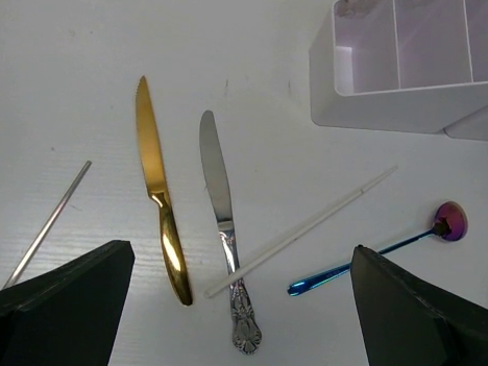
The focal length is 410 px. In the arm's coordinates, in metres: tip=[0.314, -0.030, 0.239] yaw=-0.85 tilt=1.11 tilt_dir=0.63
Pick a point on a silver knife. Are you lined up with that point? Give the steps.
Silver knife: pixel (247, 337)
Spot straight below the gripper: (202, 281)
Error right in the image ≈ 0.041 m
Error up in the image ≈ -0.048 m
Image right, in the arm's axes = (cos(yaw), sin(yaw)) = (cos(-0.85), sin(-0.85)) = (0.660, -0.751)
Image up, in the arm's axes = (-sin(yaw), cos(yaw)) = (0.751, 0.660)
Move = error right × image right + error up × image up = 0.041 × (0.660, -0.751) + (-0.048) × (0.751, 0.660) = (-0.009, -0.062) m
Target = tip + move = (0.314, -0.030) + (-0.009, -0.062) = (0.305, -0.092) m
Length of the move = √((-0.009)² + (-0.062)²) = 0.063 m
Lined up (within 0.02 m)? 0.063 ≥ 0.02, so no
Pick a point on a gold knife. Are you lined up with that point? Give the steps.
Gold knife: pixel (147, 133)
Spot straight below the gripper: (202, 281)
Error right in the image ≈ -0.056 m
Error up in the image ≈ 0.133 m
Image right, in the arm's axes = (cos(yaw), sin(yaw)) = (cos(-0.85), sin(-0.85)) = (0.660, -0.751)
Image up, in the arm's axes = (-sin(yaw), cos(yaw)) = (0.751, 0.660)
Move = error right × image right + error up × image up = -0.056 × (0.660, -0.751) + 0.133 × (0.751, 0.660) = (0.063, 0.130) m
Target = tip + move = (0.314, -0.030) + (0.063, 0.130) = (0.377, 0.100) m
Length of the move = √(0.063² + 0.130²) = 0.144 m
Lined up (within 0.02 m)? 0.144 ≥ 0.02, so no
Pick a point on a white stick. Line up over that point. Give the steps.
White stick: pixel (349, 198)
Spot straight below the gripper: (202, 281)
Error right in the image ≈ 0.142 m
Error up in the image ≈ 0.083 m
Image right, in the arm's axes = (cos(yaw), sin(yaw)) = (cos(-0.85), sin(-0.85)) = (0.660, -0.751)
Image up, in the arm's axes = (-sin(yaw), cos(yaw)) = (0.751, 0.660)
Move = error right × image right + error up × image up = 0.142 × (0.660, -0.751) + 0.083 × (0.751, 0.660) = (0.156, -0.052) m
Target = tip + move = (0.314, -0.030) + (0.156, -0.052) = (0.470, -0.082) m
Length of the move = √(0.156² + (-0.052)²) = 0.164 m
Lined up before the move (within 0.02 m)? 0.164 ≥ 0.02, so no
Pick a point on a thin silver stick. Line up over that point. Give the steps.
Thin silver stick: pixel (45, 229)
Spot straight below the gripper: (202, 281)
Error right in the image ≈ -0.137 m
Error up in the image ≈ 0.040 m
Image right, in the arm's axes = (cos(yaw), sin(yaw)) = (cos(-0.85), sin(-0.85)) = (0.660, -0.751)
Image up, in the arm's axes = (-sin(yaw), cos(yaw)) = (0.751, 0.660)
Move = error right × image right + error up × image up = -0.137 × (0.660, -0.751) + 0.040 × (0.751, 0.660) = (-0.060, 0.129) m
Target = tip + move = (0.314, -0.030) + (-0.060, 0.129) = (0.254, 0.099) m
Length of the move = √((-0.060)² + 0.129²) = 0.142 m
Lined up before the move (within 0.02 m)? 0.142 ≥ 0.02, so no
